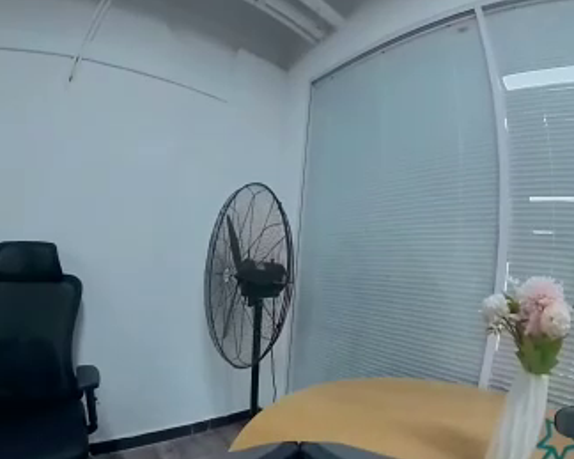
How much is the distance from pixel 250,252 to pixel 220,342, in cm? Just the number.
48.2
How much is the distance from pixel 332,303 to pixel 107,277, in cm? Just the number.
120.4
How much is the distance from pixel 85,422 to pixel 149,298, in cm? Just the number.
70.8
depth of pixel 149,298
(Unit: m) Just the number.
1.363
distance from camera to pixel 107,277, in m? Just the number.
1.253
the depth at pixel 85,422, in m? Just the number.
0.781
